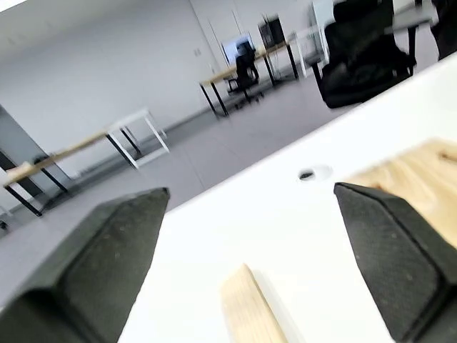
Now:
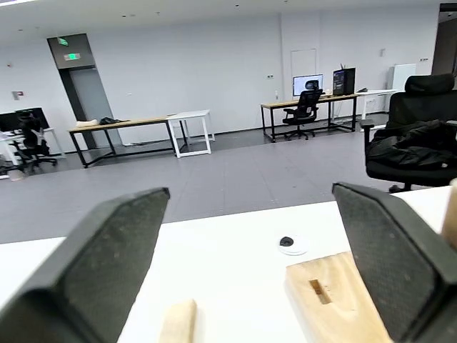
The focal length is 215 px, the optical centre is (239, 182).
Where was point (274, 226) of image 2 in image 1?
[285, 168]
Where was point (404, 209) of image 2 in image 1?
on the gripper
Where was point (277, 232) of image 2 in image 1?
[291, 171]
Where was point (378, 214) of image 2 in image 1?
on the gripper
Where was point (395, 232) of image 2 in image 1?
on the gripper
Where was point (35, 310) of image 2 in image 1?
on the gripper
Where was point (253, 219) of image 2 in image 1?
[260, 171]
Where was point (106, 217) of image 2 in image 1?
on the gripper
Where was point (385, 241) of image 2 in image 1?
on the gripper
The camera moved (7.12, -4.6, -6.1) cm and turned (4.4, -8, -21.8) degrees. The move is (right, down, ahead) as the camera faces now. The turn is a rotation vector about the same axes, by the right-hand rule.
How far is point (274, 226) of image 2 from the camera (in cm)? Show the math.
In image 1: (285, 168)
Lens distortion: small
With the camera's turn undone = (285, 168) rotated by (-4.4, 8, 21.8) degrees = (316, 209)
Parallax in x = 316 - 274 = 42 px
Pixels from centre = 316 - 239 = 77 px
Depth = (focal length * move right - pixels from centre * move ahead) / parallax = (215 * 7.12 - 77 * (-6.1)) / 42 = (1530.8 - (-469.7)) / 42 = 2000.5 / 42 = 47.6 cm
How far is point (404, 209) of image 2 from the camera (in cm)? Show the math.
In image 1: it moves with the camera, so can't triangulate
Depth: about 6.3 cm
